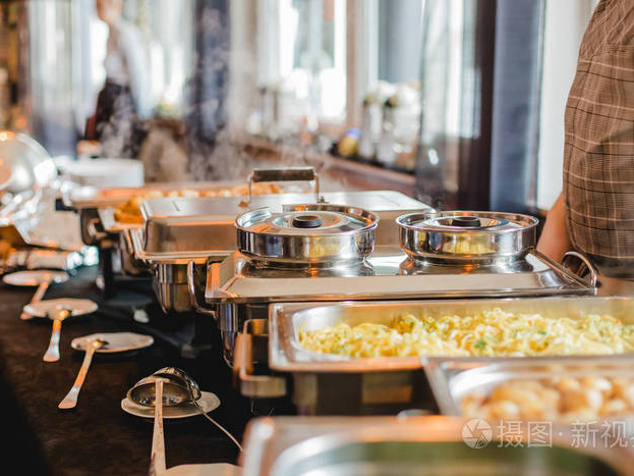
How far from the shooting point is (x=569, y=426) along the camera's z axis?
2.52 feet

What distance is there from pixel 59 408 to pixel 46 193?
1.62 meters

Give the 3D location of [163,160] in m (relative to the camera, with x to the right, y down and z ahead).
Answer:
(-1.19, -0.60, 6.00)

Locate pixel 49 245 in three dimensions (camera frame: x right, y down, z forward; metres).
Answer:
(-1.03, 0.03, 2.99)

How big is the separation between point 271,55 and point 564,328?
4795 mm

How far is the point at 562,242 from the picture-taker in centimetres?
184

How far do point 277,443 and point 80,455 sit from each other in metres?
0.64

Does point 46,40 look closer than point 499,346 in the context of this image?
No

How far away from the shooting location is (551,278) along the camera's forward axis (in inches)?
52.6

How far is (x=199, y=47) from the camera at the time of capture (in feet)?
17.8

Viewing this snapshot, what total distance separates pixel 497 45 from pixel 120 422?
1.69 m

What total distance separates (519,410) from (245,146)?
15.1ft

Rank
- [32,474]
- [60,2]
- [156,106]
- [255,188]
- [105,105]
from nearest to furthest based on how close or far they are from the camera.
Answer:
[32,474]
[255,188]
[105,105]
[156,106]
[60,2]

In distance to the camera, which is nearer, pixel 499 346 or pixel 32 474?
pixel 499 346

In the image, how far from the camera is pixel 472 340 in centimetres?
110

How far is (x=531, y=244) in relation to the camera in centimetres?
145

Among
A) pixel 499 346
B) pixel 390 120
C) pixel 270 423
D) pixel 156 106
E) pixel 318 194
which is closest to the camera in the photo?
pixel 270 423

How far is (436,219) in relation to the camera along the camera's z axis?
153cm

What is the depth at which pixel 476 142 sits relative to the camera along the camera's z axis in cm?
254

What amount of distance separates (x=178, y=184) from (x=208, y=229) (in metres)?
0.98

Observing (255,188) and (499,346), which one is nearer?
(499,346)

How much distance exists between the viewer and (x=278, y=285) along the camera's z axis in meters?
1.29

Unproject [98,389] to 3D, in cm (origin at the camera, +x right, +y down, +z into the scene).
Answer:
(-44, 31, 156)
